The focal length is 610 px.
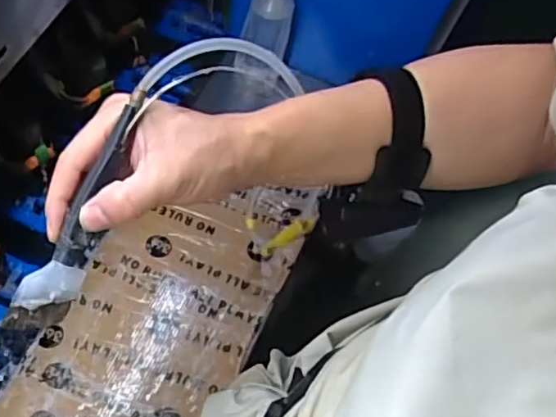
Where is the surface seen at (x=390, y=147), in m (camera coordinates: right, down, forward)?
(0.070, -0.037, 0.429)

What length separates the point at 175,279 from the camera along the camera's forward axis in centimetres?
77.7

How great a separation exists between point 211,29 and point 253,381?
2.475 ft

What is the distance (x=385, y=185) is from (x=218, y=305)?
0.379 meters

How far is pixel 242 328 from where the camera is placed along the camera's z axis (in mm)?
757

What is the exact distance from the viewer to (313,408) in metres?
0.373

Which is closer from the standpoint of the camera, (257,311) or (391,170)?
(391,170)

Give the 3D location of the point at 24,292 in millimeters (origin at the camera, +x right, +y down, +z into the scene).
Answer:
(-152, 50, 339)

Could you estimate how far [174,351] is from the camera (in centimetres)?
72.0

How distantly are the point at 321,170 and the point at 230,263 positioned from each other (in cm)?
41.6

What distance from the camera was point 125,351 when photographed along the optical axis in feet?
2.334

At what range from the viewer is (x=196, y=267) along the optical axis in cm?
80.0

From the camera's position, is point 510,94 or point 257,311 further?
point 257,311

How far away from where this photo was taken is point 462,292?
0.864 ft

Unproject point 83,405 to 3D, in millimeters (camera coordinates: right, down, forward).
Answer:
(-226, 230, 659)

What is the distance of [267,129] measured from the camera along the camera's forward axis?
0.391 m

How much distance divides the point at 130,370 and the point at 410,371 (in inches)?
19.92

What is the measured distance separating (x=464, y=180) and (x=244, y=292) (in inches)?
15.33

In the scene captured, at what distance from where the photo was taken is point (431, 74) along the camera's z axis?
44.9 centimetres

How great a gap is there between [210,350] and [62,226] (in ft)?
1.376
